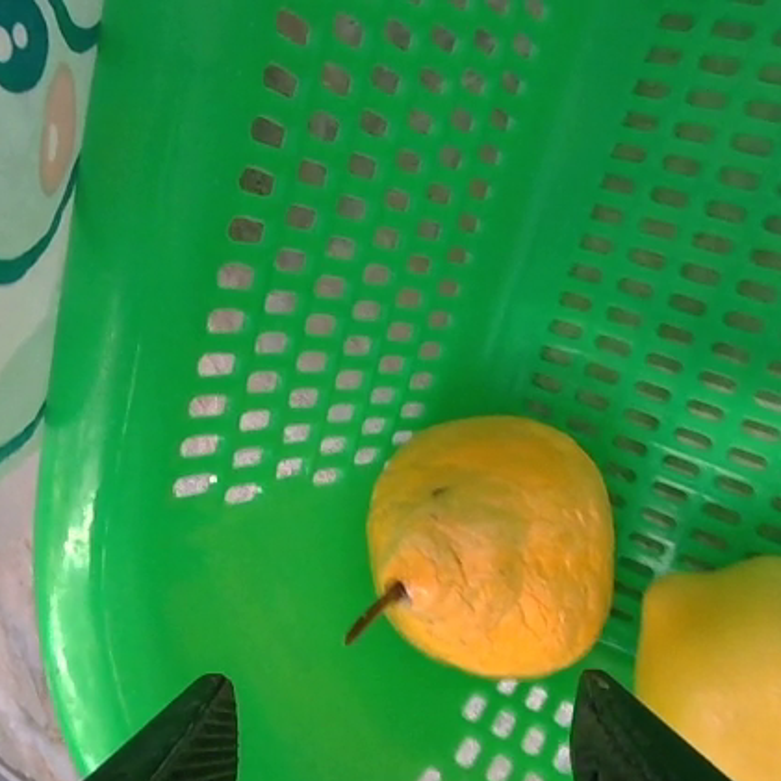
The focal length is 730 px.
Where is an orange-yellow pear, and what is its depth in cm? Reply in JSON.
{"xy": [492, 544], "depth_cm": 13.4}
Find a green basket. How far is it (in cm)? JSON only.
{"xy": [715, 242], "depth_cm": 15.3}
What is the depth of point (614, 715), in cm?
7.8
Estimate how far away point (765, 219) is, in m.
0.15
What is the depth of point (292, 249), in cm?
12.4
